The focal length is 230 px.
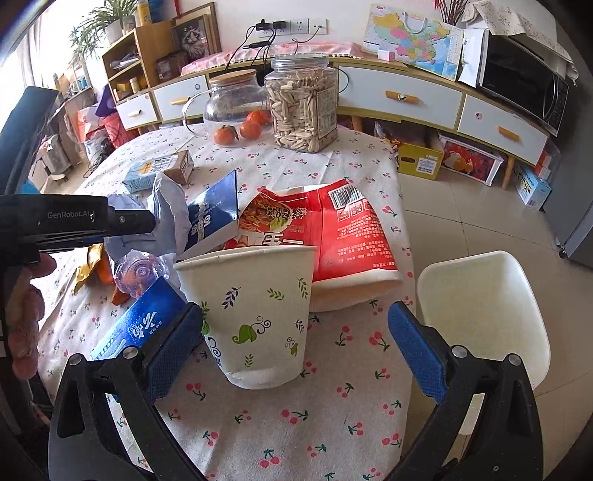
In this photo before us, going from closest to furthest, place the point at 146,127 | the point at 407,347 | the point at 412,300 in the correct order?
the point at 407,347, the point at 412,300, the point at 146,127

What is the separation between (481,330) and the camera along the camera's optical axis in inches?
12.43

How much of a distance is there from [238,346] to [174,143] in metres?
0.470

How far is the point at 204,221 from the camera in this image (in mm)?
183

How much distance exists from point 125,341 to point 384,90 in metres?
0.933

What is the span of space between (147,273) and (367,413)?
0.216 metres

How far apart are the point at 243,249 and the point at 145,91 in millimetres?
1352

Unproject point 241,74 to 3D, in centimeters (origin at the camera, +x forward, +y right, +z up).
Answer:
(29.8, -9.2, 27.8)

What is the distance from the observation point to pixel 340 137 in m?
0.363

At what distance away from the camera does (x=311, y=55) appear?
0.849 feet

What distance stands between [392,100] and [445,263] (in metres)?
0.709

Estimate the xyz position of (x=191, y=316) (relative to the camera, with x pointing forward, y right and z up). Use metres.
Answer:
(0.096, -0.049, -0.035)

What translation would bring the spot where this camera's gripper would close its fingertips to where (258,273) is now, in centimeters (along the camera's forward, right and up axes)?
(-1.7, -2.0, 2.1)

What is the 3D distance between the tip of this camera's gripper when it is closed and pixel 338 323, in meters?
0.067

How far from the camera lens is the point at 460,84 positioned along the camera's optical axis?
1.824 ft

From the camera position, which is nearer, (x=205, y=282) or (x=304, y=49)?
(x=205, y=282)

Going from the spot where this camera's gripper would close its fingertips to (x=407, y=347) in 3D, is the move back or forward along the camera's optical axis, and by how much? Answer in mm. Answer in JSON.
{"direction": "back", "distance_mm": 45}

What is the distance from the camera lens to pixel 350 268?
0.152m

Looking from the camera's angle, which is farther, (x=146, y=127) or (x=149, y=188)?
(x=146, y=127)

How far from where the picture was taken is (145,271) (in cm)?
17.2

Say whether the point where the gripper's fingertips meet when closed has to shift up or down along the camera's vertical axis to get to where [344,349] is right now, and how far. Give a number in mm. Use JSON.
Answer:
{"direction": "down", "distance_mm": 49}

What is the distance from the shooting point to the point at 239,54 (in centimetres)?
70.1

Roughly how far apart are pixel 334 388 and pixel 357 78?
0.883 metres

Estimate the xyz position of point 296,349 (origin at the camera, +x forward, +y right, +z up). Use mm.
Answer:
(124, 0, -64)

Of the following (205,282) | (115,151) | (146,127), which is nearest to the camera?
(205,282)

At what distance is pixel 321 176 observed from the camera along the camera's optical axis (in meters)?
0.293

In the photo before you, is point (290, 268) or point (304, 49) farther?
point (304, 49)
